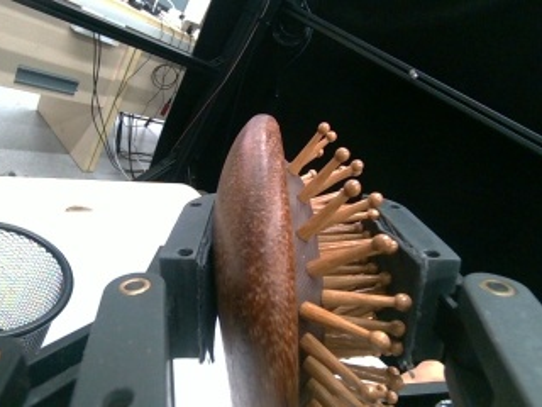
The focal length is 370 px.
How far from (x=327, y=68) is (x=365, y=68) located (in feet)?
0.492

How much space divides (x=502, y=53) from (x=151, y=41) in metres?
1.008

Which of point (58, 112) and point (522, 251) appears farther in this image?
point (58, 112)

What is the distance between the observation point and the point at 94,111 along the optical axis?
4.921 ft

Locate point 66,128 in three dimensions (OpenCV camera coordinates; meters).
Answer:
(-0.958, -0.353, 1.672)

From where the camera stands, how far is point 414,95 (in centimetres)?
115.4

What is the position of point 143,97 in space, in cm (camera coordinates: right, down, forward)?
(-57.0, -47.1, 160.6)

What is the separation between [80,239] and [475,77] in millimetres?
1101

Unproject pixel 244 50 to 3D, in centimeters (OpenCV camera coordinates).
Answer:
(-9.8, -56.1, 134.1)

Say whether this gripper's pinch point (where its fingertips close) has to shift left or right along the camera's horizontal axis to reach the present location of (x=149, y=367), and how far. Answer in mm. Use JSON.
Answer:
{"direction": "left", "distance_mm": 21}

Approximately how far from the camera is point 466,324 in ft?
0.227

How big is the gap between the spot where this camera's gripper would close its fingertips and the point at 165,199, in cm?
50.7

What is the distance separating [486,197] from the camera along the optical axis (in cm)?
106.0

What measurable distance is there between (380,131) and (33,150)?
1430mm

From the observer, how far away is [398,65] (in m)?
1.126

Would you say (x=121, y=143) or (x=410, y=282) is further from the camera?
(x=121, y=143)

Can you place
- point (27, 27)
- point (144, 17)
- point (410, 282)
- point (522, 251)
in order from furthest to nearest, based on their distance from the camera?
point (144, 17), point (27, 27), point (522, 251), point (410, 282)

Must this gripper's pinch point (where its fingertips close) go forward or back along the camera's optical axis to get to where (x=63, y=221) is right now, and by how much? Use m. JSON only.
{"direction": "forward", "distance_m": 0.286}

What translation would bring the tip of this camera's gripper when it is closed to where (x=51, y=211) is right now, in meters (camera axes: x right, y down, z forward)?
(-0.256, 0.001, 0.295)

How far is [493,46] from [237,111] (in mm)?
882

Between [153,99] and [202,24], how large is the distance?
0.492 meters

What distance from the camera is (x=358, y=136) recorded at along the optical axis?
4.202ft

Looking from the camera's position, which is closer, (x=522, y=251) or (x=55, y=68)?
(x=522, y=251)

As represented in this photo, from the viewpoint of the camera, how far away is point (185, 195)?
0.634 meters

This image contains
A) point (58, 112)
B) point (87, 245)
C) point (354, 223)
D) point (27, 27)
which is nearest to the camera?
point (354, 223)

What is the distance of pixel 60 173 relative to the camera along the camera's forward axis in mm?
1519

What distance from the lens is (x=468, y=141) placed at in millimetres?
1075
